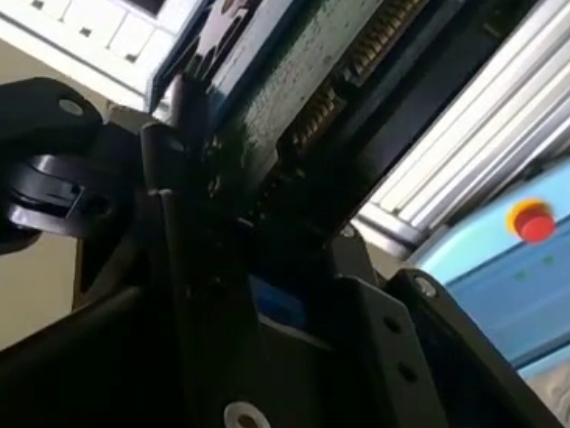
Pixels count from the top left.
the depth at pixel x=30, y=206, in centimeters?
Looks like 9.6 centimeters.

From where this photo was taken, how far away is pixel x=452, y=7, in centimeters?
Its depth is about 9.3 centimeters.

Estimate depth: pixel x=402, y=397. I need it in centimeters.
Its depth is about 8.2 centimeters.

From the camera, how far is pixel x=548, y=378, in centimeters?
Approximately 97.7 centimeters.

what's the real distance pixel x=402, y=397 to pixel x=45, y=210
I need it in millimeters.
They're about 61 millimeters apart.

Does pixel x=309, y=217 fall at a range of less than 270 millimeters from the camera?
Yes

